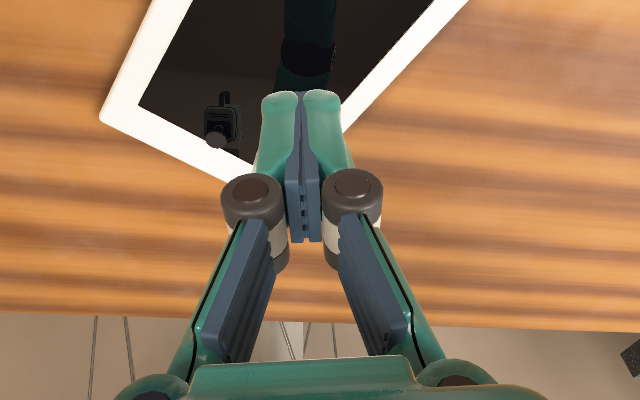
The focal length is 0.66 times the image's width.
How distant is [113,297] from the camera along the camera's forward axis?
0.372 metres

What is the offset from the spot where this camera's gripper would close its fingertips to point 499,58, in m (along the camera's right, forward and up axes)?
(0.103, 0.096, 0.060)

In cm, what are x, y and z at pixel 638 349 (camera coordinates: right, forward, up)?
(73.0, 97.8, -34.3)

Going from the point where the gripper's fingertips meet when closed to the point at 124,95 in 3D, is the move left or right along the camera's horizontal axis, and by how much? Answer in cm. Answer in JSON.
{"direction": "left", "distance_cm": 9.9}

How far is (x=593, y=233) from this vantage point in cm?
33.6

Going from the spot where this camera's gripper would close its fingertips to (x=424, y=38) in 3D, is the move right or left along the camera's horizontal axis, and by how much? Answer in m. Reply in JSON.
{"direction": "right", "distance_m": 0.058}

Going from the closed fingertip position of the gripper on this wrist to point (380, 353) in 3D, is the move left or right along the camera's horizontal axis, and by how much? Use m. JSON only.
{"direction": "right", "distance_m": 0.018}

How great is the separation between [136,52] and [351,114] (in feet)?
0.381

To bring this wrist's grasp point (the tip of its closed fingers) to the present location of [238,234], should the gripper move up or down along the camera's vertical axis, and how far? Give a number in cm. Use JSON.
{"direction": "down", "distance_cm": 2.5}

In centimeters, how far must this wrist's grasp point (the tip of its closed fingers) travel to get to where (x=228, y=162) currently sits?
13.8

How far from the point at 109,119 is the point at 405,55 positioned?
165 millimetres

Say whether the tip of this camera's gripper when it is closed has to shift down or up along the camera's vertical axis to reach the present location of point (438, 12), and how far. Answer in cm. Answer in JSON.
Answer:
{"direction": "up", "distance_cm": 7.3}

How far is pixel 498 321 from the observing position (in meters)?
0.426

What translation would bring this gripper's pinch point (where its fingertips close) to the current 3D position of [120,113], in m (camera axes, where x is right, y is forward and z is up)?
(-0.105, 0.101, 0.031)

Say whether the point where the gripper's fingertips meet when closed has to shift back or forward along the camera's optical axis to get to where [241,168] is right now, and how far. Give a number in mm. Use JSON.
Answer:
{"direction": "forward", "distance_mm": 131}

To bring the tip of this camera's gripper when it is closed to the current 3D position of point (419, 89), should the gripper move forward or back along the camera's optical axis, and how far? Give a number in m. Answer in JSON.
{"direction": "forward", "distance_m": 0.107}

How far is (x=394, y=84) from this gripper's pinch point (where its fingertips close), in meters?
0.124

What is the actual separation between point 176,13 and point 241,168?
97 mm

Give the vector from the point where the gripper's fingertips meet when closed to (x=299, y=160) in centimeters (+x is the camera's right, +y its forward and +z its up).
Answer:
(0.0, -2.3, -0.7)

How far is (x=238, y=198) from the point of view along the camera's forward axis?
3.90 inches
